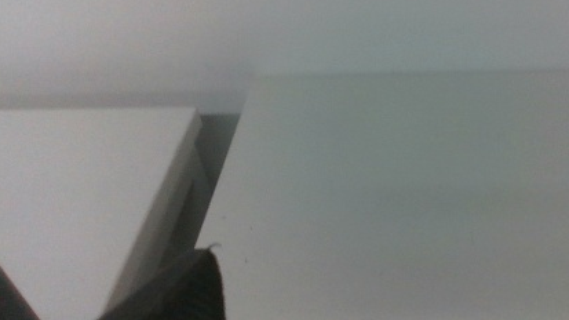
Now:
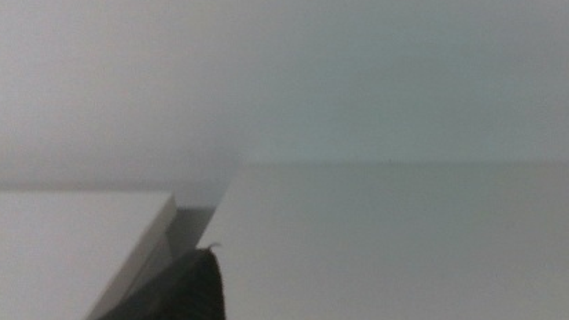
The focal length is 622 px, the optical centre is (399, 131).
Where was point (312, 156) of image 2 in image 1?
[321, 68]
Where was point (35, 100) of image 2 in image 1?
[58, 22]
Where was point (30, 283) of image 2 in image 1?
[86, 198]
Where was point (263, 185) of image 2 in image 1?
[279, 98]
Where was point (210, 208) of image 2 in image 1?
[233, 115]
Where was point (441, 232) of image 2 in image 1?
[441, 144]
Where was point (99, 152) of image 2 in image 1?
[124, 68]
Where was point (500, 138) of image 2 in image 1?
[497, 49]
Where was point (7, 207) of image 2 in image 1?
[50, 125]
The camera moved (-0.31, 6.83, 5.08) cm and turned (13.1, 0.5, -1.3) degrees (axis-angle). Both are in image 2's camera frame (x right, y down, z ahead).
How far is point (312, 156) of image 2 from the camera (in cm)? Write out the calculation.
Same point in image 1: (321, 68)
Lens distortion: small
With the camera's turn undone = (321, 68) rotated by (-13.1, -0.5, 1.3) degrees = (315, 209)
Shift in y = 209 - 156 = 53 px
Pixels from centre = 209 - 131 = 78 px
Depth = (focal length × move down - pixels from centre × move ahead) / shift = (622 × 6.83 - 78 × 5.08) / 53 = (4248.26 - 396.24) / 53 = 3852.02 / 53 = 72.7 cm
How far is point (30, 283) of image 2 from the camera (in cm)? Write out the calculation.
Same point in image 1: (86, 198)
Lens distortion: small
With the camera's turn undone = (86, 198) rotated by (-13.1, -0.5, 1.3) degrees = (59, 341)
Shift in y = 341 - 283 = 58 px
Pixels from centre = 341 - 131 = 210 px
Depth = (focal length × move down - pixels from centre × move ahead) / shift = (622 × 6.83 - 210 × 5.08) / 58 = (4248.26 - 1066.8) / 58 = 3181.46 / 58 = 54.9 cm
